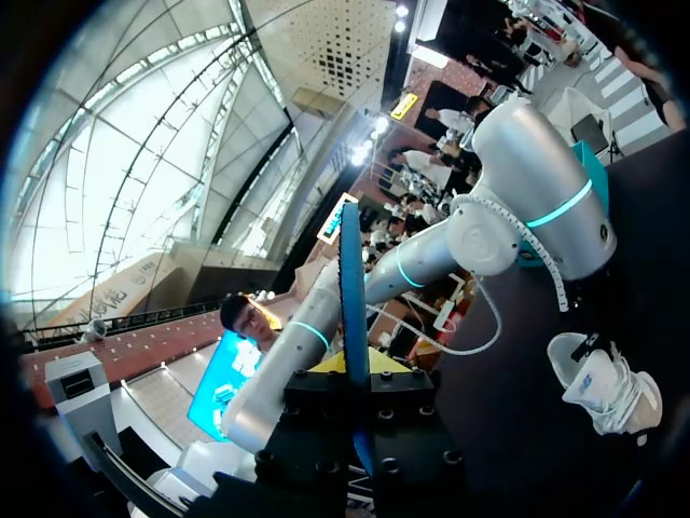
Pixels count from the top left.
### need distance the spot at pixel 275,123 to the spot at pixel 256,268
[feet] A rough figure will do.
13

### i need the depth for the spot at pixel 250,119
[feet] A rough figure will do.
13

### Find the distance between the spot at pixel 279,242 and the camera. [feet] A rough figure will do.
21

### What's the camera depth reading for the spot at pixel 439,285? [feet] A rough figure will do.
9

### Which would the camera see as farther away: the spot at pixel 275,123 or the spot at pixel 256,268?
spot at pixel 256,268

### Depth-wise, which is further back, the spot at pixel 382,196 or the spot at pixel 464,94?
spot at pixel 382,196

